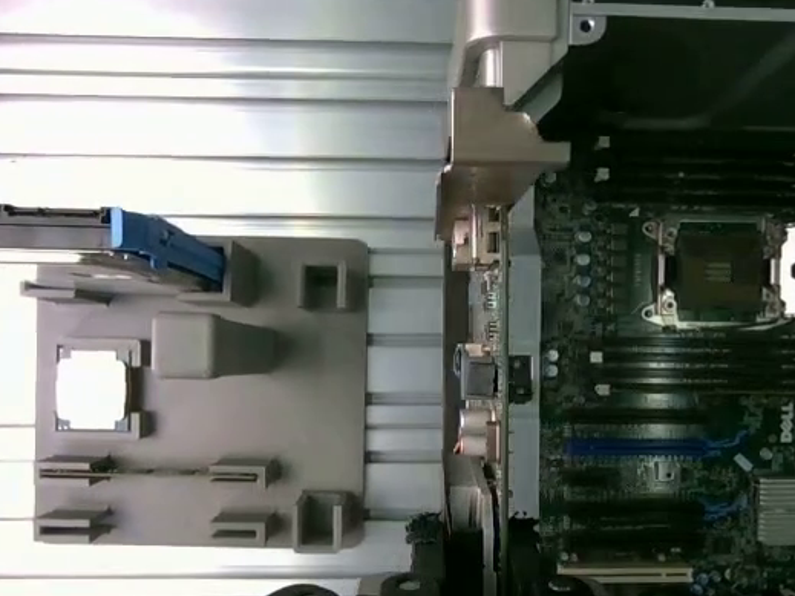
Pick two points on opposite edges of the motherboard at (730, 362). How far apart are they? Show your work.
Physical size ≈ 30.3 cm
Opposite edges: (727, 594), (734, 136)
Size in pixels = √((734 − 727)² + (594 − 136)²) = 458 px
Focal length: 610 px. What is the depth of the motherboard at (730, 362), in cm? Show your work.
Distance from the camera = focal length × physical size / size in pixels = 610 × 30.3 / 458 = 40.4 cm
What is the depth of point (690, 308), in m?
0.39
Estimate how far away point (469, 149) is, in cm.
11.7
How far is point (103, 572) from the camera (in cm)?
40.7
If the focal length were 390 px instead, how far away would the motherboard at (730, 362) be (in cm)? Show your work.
Distance from the camera = focal length × physical size / size in pixels = 390 × 30.3 / 458 = 25.8 cm
